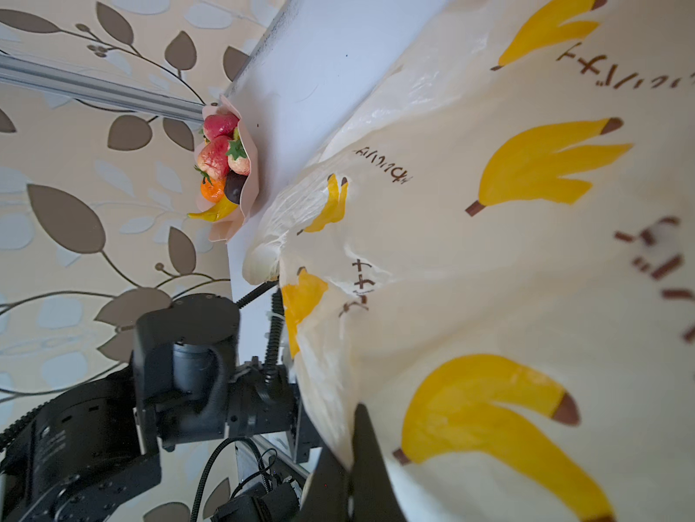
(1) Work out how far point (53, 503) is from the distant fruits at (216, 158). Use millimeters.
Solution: 475 mm
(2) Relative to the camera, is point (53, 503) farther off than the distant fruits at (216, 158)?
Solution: nope
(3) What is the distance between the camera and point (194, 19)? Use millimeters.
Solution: 513 mm
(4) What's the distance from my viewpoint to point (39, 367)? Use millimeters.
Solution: 559 mm
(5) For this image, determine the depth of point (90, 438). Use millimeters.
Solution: 211 mm
